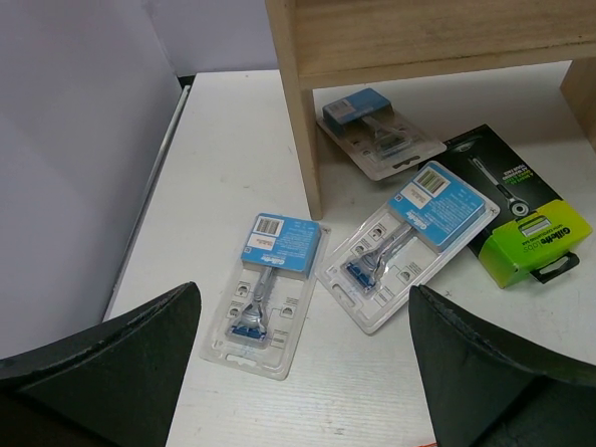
side offset from the gripper to the black-and-lime Gillette box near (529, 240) (m): 0.222 to the right
the black-and-lime Gillette box forward distance from tips along the gripper's axis (m): 0.185
